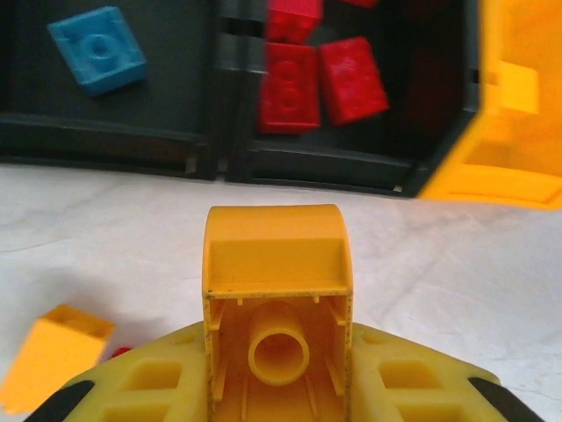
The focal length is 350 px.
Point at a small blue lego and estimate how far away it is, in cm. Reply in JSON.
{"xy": [97, 43], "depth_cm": 17.3}
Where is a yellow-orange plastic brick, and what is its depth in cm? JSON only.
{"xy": [63, 346], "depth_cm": 15.6}
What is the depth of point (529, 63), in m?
0.256
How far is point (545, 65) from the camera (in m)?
0.248
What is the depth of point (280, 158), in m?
0.177
